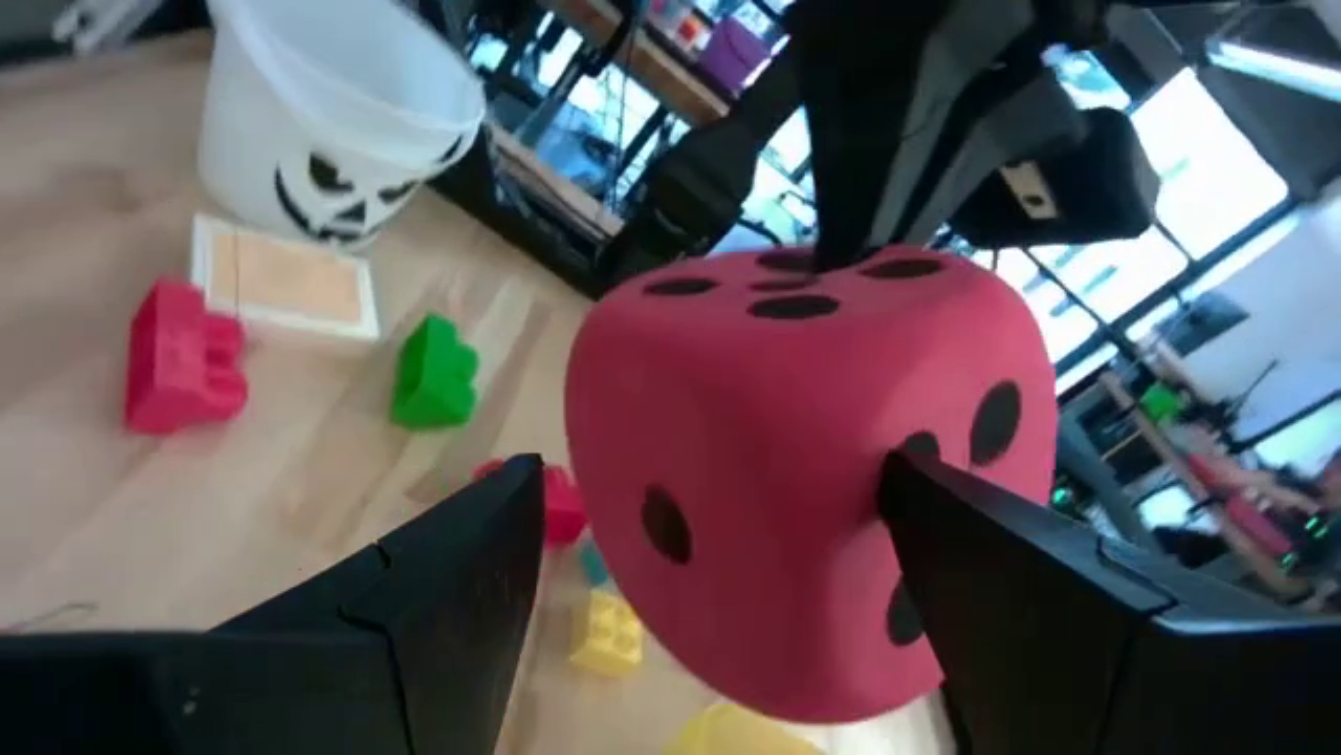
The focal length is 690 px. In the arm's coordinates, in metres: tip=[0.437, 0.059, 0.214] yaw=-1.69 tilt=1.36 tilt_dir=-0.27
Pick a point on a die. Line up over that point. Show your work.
Die: at (807, 454)
Spot straight below the gripper: (734, 490)
Gap right in the image ≈ 0.006 m
Gap up in the image ≈ 0.002 m
Image right, in the arm's axes = (cos(yaw), sin(yaw)) = (cos(-1.69), sin(-1.69)) = (-0.119, -0.993)
Image up, in the arm's axes = (-sin(yaw), cos(yaw)) = (0.993, -0.119)
Move = gap right * image right + gap up * image up = 0.006 * (-0.119, -0.993) + 0.002 * (0.993, -0.119) = (0.001, -0.006) m
New position = tip + move = (0.437, 0.059) + (0.001, -0.006) = (0.438, 0.053) m
Distance to move = sqrt(0.001^2 + (-0.006)^2) = 0.006 m
Lined up to begin with (within 0.02 m)? 0.006 < 0.02, so yes
